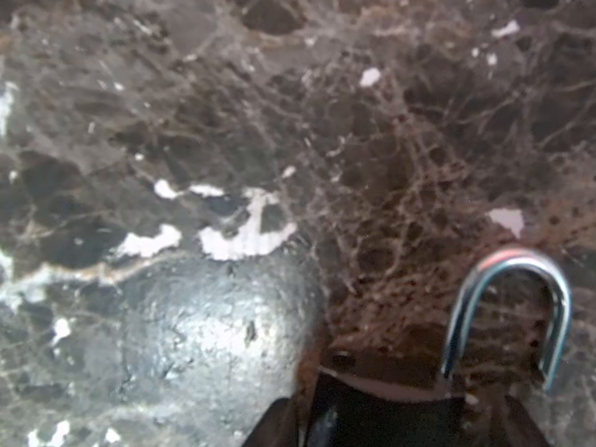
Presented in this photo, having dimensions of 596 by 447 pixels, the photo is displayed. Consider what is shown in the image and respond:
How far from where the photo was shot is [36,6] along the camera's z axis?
0.321 feet

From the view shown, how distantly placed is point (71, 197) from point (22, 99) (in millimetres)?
21

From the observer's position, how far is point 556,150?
0.08 m

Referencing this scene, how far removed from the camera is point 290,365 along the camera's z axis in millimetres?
105

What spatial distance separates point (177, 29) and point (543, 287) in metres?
0.09

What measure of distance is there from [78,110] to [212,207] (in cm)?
3.4

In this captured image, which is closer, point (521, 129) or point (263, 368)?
point (521, 129)

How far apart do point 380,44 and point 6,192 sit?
0.09 m

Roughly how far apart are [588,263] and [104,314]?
0.358ft

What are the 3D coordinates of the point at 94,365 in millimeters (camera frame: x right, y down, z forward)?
(-45, 30, 116)

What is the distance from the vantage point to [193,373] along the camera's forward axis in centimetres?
11.1

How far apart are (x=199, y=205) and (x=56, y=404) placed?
2.31 inches

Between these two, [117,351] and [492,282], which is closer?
[492,282]

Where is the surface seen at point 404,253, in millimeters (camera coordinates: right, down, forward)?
(24, 6, 93)

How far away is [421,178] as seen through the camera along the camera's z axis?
88 mm

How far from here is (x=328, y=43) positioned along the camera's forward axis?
0.281 feet

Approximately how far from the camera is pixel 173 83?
9.5 centimetres

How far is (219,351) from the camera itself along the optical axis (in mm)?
108

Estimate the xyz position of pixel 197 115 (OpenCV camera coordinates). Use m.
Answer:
(-0.020, -0.022, 0.096)

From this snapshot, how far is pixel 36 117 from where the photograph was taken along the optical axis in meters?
0.10

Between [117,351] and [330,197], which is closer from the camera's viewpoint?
[330,197]
